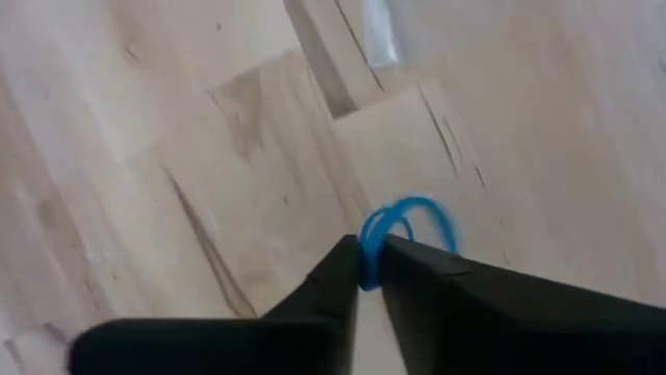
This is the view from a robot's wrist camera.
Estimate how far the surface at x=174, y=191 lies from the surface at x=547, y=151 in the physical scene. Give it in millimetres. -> 143
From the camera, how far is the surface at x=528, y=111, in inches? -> 4.7
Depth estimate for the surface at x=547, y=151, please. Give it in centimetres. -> 12.0
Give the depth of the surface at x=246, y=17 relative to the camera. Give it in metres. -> 0.128
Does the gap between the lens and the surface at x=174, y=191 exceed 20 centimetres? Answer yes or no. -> No.
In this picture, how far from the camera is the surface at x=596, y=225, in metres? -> 0.120
